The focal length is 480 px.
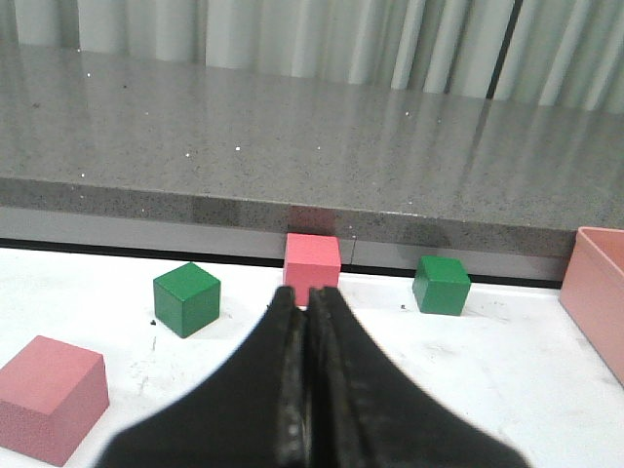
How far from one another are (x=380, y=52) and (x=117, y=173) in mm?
747

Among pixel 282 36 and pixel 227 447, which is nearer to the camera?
pixel 227 447

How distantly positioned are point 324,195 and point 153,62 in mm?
658

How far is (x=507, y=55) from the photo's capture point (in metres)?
1.121

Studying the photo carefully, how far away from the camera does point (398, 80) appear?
1127 millimetres

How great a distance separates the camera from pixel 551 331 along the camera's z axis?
565 mm

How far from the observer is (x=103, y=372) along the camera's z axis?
384 millimetres

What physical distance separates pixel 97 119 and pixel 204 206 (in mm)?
279

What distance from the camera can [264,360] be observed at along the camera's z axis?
0.077 metres

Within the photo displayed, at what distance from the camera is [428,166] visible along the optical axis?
0.716 metres

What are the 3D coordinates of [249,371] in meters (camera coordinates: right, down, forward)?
(-0.010, 0.024, 0.073)

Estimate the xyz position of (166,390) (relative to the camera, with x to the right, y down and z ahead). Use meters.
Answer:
(-0.130, 0.158, 0.426)

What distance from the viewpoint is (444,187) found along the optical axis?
0.655m

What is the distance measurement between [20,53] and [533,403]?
1.077 metres

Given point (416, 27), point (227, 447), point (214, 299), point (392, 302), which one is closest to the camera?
point (227, 447)

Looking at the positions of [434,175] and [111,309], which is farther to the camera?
[434,175]

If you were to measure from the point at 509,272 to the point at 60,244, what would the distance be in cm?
56.5

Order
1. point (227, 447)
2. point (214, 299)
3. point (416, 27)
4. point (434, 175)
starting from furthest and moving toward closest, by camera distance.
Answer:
point (416, 27) > point (434, 175) > point (214, 299) > point (227, 447)

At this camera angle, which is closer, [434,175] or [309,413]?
[309,413]

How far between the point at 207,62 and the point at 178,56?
2.54 inches

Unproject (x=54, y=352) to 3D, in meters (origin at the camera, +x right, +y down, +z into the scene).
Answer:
(-0.200, 0.108, 0.374)

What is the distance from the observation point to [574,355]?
0.533 metres

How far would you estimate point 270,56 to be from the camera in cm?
110.9
